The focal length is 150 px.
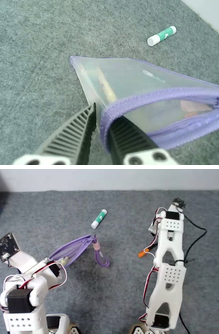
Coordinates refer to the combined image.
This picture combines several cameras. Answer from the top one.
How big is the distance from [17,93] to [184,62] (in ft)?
1.250

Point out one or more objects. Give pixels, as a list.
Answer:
- yellowish stick (106,87)

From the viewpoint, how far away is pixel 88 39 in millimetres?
313

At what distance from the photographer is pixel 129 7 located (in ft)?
1.206

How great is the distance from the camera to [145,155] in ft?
0.249

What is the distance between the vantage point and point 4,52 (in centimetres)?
25.4

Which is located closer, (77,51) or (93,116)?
(93,116)

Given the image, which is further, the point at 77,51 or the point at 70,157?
the point at 77,51

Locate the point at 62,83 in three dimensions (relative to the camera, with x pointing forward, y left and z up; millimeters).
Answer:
(279, 83, -1)

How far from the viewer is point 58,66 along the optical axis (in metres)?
0.282

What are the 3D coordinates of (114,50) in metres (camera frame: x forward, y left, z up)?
(0.331, -0.011, 0.069)

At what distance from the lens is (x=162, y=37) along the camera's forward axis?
14.56 inches

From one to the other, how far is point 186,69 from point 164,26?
0.122 meters

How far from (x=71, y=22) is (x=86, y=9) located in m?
0.048

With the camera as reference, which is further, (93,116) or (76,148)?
(93,116)

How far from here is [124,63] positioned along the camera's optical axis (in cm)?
29.2

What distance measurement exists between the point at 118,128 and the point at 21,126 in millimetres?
202

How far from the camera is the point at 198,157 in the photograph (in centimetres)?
36.1
